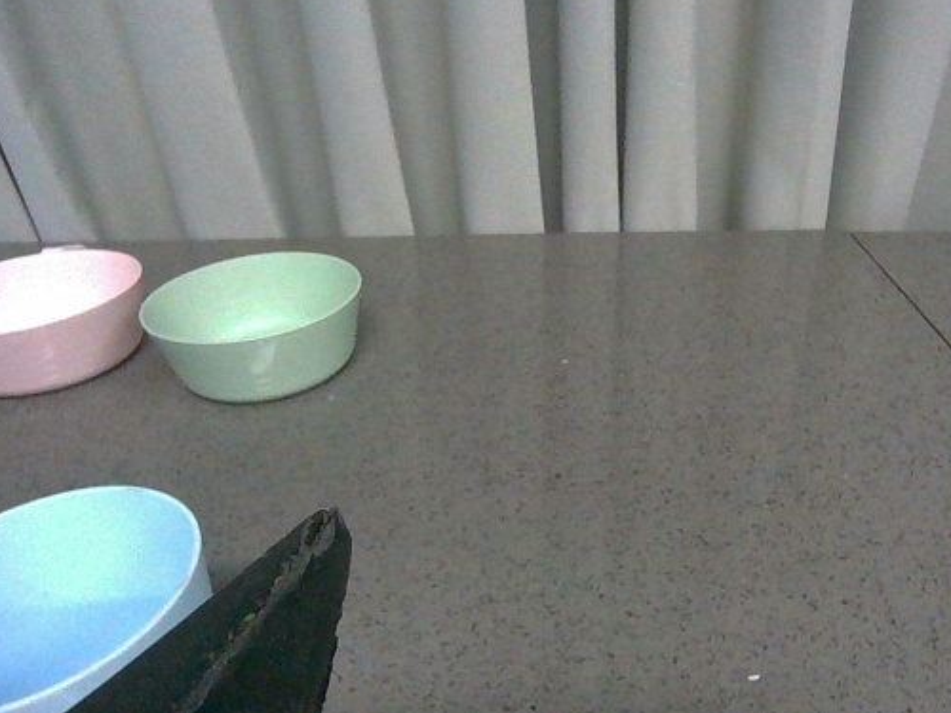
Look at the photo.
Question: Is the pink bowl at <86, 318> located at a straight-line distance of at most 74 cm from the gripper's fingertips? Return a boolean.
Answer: True

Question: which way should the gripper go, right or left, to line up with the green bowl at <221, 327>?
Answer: Left

